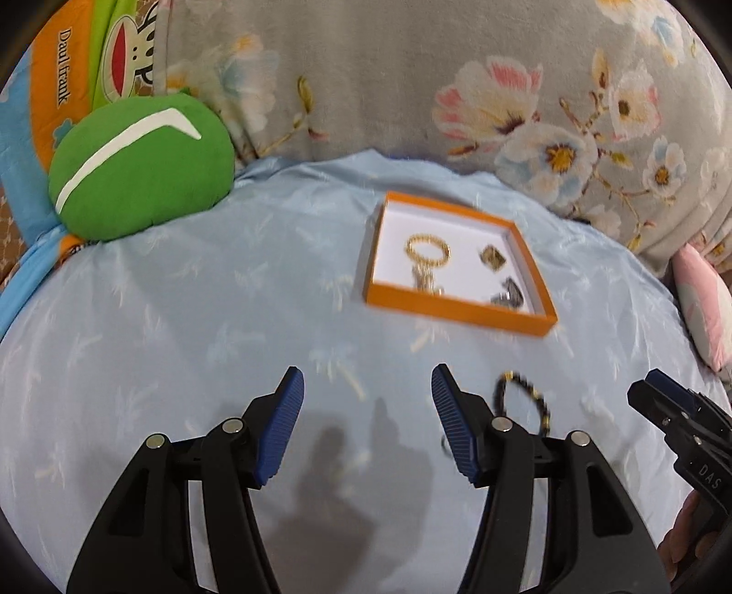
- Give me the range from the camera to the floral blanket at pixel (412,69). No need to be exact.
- 13 inches.
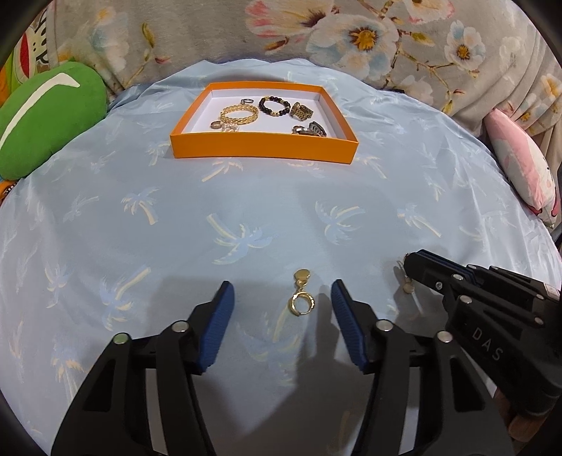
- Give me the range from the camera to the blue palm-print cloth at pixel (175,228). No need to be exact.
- 6 inches.
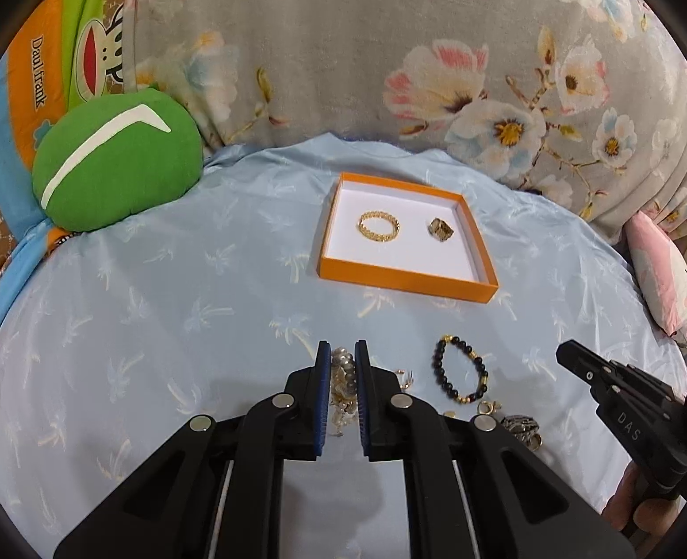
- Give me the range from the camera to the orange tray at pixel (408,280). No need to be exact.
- 11 inches.
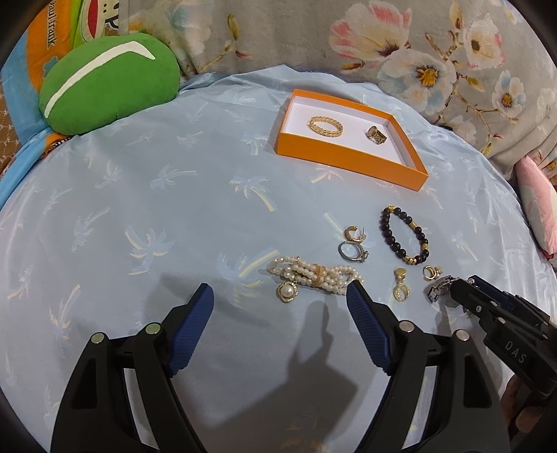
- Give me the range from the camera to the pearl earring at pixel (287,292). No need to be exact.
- 5 inches.
